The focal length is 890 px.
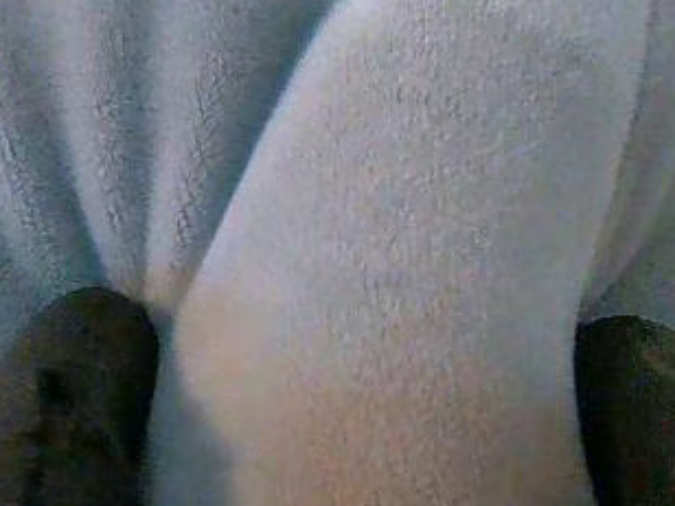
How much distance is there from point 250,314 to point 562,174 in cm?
3.4

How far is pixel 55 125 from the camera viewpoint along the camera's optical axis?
9.7 cm

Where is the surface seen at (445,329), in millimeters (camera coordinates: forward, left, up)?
(78, -9, -7)

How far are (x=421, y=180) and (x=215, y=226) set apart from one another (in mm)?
25

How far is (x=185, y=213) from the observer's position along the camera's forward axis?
97mm

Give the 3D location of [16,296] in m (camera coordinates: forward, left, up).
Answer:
(0.096, 0.036, -0.005)

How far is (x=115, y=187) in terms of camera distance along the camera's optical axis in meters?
0.097

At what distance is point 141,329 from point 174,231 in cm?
1.3

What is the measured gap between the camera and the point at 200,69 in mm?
95

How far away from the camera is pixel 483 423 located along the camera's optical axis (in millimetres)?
78

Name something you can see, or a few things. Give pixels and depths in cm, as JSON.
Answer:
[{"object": "pillow", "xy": [340, 86], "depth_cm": 9.0}]

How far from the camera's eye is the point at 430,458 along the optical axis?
0.247 feet

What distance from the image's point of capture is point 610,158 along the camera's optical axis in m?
0.095

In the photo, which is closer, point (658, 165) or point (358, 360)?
point (358, 360)

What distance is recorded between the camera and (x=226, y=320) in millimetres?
86

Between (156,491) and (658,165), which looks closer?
(156,491)

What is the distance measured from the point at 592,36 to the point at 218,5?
3.8 cm
